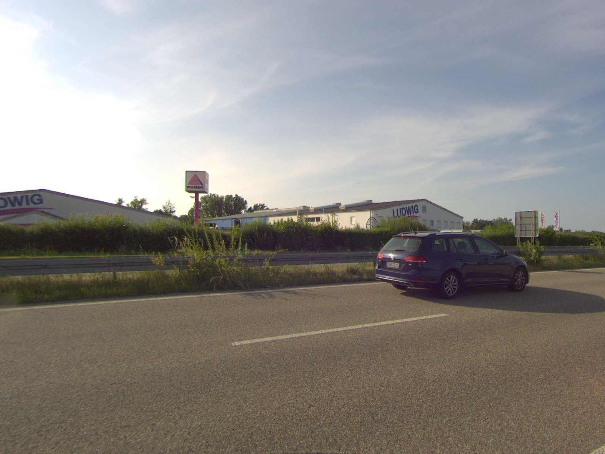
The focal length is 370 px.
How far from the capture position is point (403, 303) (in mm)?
7441

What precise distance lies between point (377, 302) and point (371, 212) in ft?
175

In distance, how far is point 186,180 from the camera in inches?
1540

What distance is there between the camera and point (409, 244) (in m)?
8.01

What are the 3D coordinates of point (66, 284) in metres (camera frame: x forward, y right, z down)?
(8.30, -5.13, 1.20)

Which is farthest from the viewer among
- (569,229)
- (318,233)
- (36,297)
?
(569,229)

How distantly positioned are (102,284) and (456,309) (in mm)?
7651

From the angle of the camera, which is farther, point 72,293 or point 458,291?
point 458,291

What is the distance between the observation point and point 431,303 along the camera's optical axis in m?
7.54

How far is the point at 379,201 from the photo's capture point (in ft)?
220

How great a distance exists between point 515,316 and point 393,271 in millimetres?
2272

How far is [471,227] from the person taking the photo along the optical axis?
4548 centimetres

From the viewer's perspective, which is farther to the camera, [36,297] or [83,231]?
[83,231]

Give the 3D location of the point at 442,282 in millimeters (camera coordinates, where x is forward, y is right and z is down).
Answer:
(8285, 3175, 1198)

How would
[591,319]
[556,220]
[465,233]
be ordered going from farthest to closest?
[556,220]
[465,233]
[591,319]

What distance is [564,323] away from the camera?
237 inches

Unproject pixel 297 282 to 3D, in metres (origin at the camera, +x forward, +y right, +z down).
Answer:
(10.02, -0.13, 1.42)

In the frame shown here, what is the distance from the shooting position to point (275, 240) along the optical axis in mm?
31234

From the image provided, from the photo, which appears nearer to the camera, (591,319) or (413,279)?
(591,319)

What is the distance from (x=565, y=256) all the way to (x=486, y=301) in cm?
1405

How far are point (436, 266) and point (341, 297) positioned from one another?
87.4 inches

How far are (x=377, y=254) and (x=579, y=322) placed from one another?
3558 millimetres

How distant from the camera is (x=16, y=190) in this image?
42.3 m
